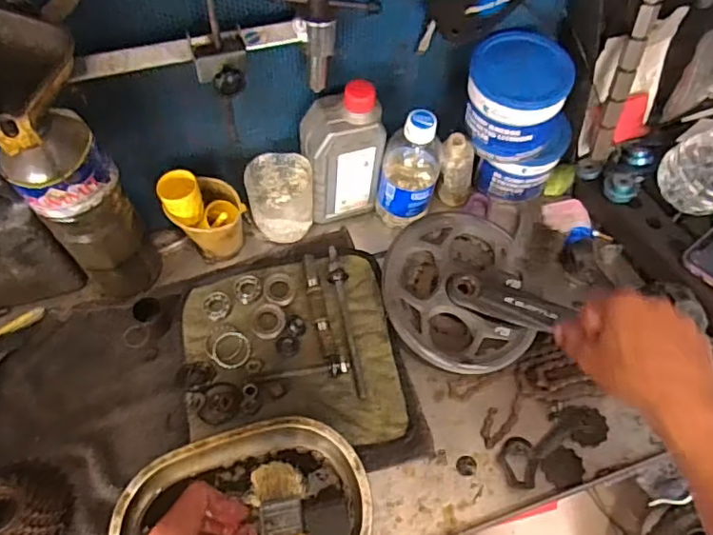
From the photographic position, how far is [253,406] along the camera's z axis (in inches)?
23.05

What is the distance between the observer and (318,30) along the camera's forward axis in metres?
0.515

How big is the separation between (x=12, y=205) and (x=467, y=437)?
18.78 inches

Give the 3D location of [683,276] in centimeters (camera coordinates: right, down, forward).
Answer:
(34.5, 1.0, 62.1)

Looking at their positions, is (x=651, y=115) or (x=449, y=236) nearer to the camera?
(x=449, y=236)

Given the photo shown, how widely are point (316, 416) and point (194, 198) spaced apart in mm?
250

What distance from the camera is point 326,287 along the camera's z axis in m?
0.657

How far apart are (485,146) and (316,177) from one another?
188 mm

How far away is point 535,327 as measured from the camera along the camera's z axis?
2.058 feet

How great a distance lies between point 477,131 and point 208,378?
384 millimetres

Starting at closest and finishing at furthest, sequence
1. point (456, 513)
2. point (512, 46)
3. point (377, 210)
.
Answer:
point (456, 513), point (512, 46), point (377, 210)

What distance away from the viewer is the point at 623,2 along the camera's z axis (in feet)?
1.955

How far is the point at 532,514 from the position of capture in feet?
4.286

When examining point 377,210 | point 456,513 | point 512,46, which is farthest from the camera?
point 377,210

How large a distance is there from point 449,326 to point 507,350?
6.8 cm

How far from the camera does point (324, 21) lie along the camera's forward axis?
509 mm

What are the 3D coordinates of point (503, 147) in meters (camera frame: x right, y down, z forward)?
(0.159, -0.131, 0.640)

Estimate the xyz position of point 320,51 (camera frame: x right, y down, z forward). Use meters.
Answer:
(-0.033, -0.197, 0.536)

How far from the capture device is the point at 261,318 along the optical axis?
2.063 ft

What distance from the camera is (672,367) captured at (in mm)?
412

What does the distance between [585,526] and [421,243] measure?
0.999 meters

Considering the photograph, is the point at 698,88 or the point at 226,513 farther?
the point at 698,88
